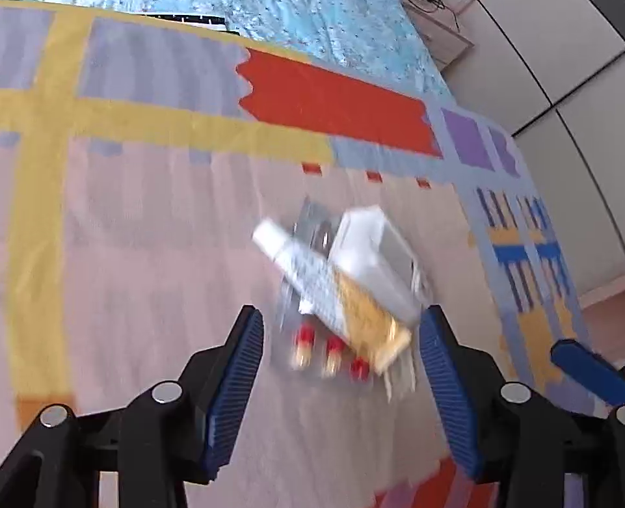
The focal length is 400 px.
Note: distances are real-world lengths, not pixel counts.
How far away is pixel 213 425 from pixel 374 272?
0.13 m

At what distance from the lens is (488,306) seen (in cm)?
28.1

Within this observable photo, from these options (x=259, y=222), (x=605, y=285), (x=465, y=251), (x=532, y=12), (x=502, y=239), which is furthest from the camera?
(x=532, y=12)

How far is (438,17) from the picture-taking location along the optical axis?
5.007ft

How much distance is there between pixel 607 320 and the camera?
5.419 feet

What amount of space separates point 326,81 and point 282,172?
3.83 inches

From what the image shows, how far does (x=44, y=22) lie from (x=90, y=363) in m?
0.18

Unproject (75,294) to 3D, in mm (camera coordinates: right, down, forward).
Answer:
(-95, 18, 140)

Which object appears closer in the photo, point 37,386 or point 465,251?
point 37,386

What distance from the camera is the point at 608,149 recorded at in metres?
1.30

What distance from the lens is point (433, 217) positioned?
0.28 m

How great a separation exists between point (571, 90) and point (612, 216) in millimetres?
602

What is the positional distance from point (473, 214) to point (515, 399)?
0.27m

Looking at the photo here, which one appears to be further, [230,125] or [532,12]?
[532,12]

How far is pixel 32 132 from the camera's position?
0.479ft

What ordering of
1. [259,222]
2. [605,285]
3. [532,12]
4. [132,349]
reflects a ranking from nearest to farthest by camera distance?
[132,349] → [259,222] → [605,285] → [532,12]

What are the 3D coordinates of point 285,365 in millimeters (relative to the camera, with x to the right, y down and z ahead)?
(-13, 52, 180)

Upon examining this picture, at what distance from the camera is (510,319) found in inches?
11.50

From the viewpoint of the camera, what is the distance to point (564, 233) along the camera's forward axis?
1503mm

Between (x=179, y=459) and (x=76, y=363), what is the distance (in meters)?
0.09

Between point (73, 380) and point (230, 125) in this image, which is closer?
point (73, 380)

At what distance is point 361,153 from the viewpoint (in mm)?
264

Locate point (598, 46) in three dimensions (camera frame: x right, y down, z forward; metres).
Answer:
(1.262, -0.900, 1.256)
